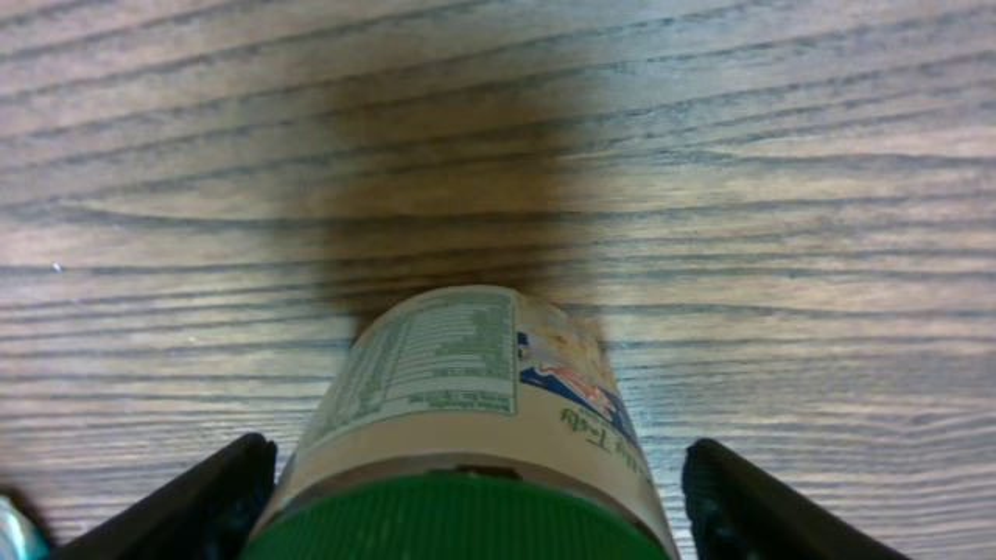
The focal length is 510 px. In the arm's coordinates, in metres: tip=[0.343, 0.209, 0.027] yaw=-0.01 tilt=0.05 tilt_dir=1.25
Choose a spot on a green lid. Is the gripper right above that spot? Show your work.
Green lid: at (427, 515)
Where the gripper would land: (491, 369)
Offset right in the picture ≈ -0.007 m
Offset up in the picture ≈ 0.022 m (measured parallel to the ground, though from here the point appears below the landing spot)
Picture right, in the arm's axes = (cos(yaw), sin(yaw)) = (cos(-0.01), sin(-0.01)) = (1.000, -0.010)
Picture up, in the arm's axes = (-sin(yaw), cos(yaw)) = (0.010, 1.000)
Move = offset right × picture right + offset up × picture up = -0.007 × (1.000, -0.010) + 0.022 × (0.010, 1.000) = (-0.007, 0.022) m
Target = tip + move = (0.343, 0.209) + (-0.007, 0.022) = (0.336, 0.231) m
Distance to move = √((-0.007)² + 0.022²) = 0.023 m
Lined up (within 0.02 m)? 0.023 ≥ 0.02, so no
